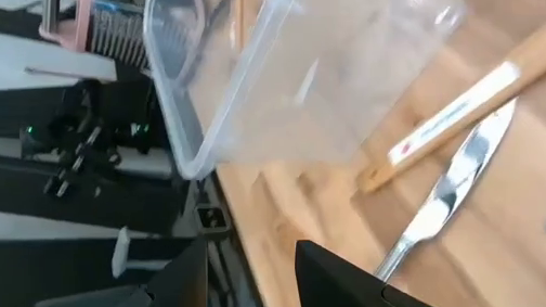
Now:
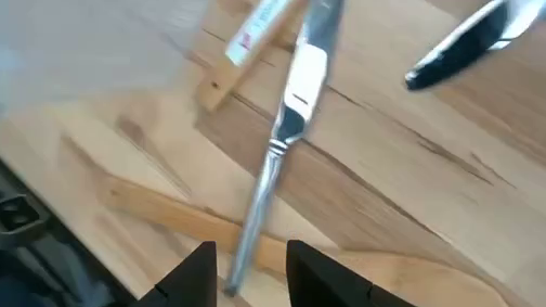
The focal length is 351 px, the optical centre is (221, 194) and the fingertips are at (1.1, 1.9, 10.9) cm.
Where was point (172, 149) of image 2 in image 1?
[330, 211]
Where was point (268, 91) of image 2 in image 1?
[414, 192]
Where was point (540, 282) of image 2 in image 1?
out of view
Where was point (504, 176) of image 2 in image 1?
out of view
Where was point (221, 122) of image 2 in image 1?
[371, 203]
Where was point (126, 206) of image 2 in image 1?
[284, 242]
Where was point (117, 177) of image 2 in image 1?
[286, 217]
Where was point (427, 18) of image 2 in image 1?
out of view
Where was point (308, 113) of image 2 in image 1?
[443, 219]
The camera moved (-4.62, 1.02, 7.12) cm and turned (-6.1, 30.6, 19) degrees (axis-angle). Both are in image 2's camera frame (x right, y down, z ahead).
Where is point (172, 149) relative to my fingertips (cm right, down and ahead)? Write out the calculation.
In image 1: (330, 211)
Lens distortion: small
Without the rotation = (330, 211) rotated by (6.1, -30.6, -19) degrees = (134, 169)
Disparity in x = 134 − 172 = -38 px
Pixels from centre = 134 − 221 = -87 px
Depth = (focal length × move right − pixels from centre × move ahead) ÷ disparity = (351 × (-4.62) − (-87) × 7.12) ÷ (-38) = (-1621.62 − (-619.44)) ÷ (-38) = -1002.18 ÷ (-38) = 26.4 cm
Right of the camera = (x − centre x) × depth ÷ focal length = (172 − 221) × 26.4 ÷ 351 = -3.7 cm
Down from the camera = (y − centre y) × depth ÷ focal length = (149 − 194) × 26.4 ÷ 351 = -3.4 cm
From the fingertips = (right, down, depth) − fingertips = (-3.7, -3.4, 26.4) − (1.1, 1.9, 10.9) = (-4.8, -5.3, 15.5) cm
Between the fingers? no
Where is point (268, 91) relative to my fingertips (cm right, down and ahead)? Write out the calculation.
In image 1: (414, 192)
Lens distortion: small
Without the rotation = (414, 192) rotated by (6.1, -30.6, -19) degrees = (198, 130)
Disparity in x = 198 − 268 = -70 px
Pixels from centre = 198 − 221 = -23 px
Depth = (focal length × move right − pixels from centre × move ahead) ÷ disparity = (351 × (-4.62) − (-23) × 7.12) ÷ (-70) = (-1621.62 − (-163.76)) ÷ (-70) = -1457.86 ÷ (-70) = 20.8 cm
Right of the camera = (x − centre x) × depth ÷ focal length = (268 − 221) × 20.8 ÷ 351 = 2.8 cm
Down from the camera = (y − centre y) × depth ÷ focal length = (91 − 194) × 20.8 ÷ 351 = -6.1 cm
From the fingertips = (right, down, depth) − fingertips = (2.8, -6.1, 20.8) − (1.1, 1.9, 10.9) = (1.7, -8.0, 9.9) cm
Between the fingers? no
